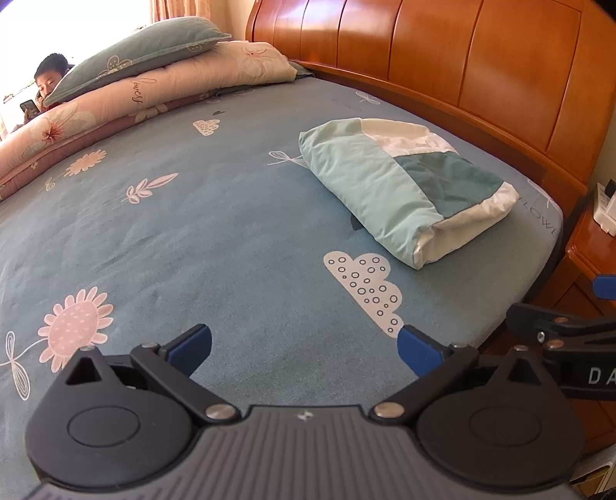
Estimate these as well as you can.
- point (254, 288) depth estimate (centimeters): 32.9
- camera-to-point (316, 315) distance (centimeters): 30.5
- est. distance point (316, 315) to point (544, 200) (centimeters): 53.7
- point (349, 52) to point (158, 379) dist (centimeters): 106.5
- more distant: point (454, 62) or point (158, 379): point (454, 62)
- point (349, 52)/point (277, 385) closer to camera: point (277, 385)
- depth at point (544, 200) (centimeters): 43.3
